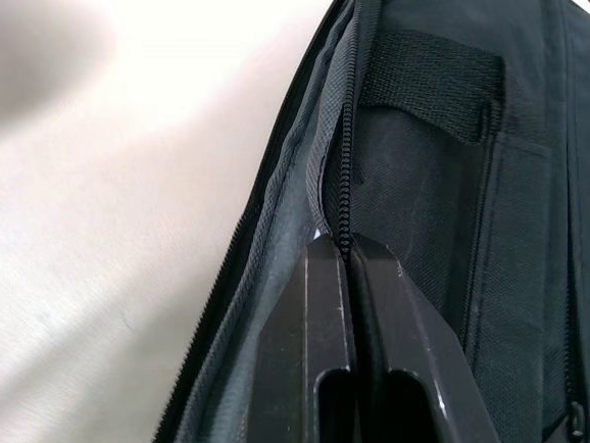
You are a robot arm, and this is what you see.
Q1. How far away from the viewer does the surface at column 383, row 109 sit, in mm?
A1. Around 129 millimetres.

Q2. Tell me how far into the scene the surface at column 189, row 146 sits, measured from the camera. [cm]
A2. It's roughly 15.0 centimetres from the lens.

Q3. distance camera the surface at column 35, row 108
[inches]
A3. 5.5 inches.

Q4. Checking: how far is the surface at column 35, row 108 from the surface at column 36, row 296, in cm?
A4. Somewhere around 6.4 centimetres.

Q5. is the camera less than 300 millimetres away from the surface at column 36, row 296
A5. yep

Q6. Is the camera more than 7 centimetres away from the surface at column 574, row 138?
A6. yep

